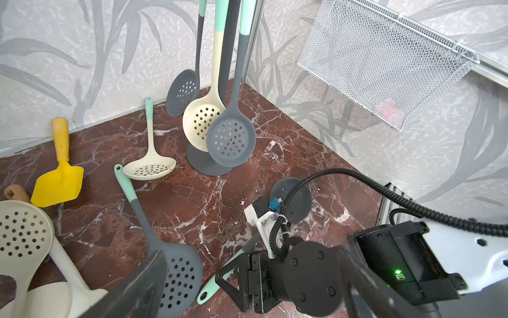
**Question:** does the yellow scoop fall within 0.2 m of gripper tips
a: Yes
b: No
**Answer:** b

